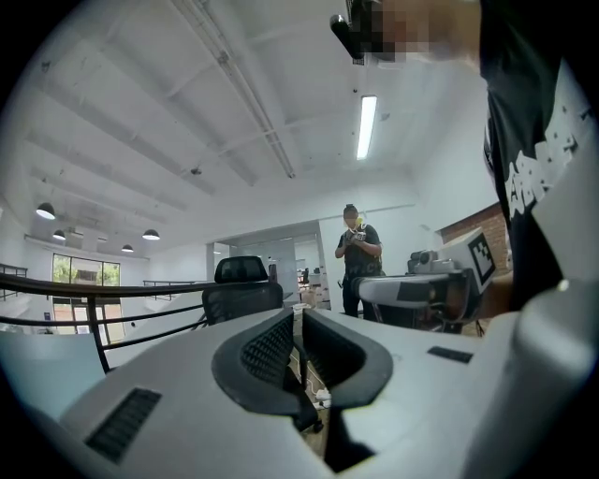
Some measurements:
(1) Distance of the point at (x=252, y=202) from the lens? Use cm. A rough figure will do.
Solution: About 368 centimeters.
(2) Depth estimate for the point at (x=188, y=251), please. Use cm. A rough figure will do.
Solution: About 415 centimeters.
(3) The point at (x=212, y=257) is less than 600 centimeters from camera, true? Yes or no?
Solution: Yes.
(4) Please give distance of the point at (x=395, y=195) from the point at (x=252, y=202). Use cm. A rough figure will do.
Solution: About 363 centimeters.
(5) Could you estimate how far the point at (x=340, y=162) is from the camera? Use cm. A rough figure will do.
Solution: About 314 centimeters.
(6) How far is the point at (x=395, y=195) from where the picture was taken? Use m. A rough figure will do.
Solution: About 2.81 meters.
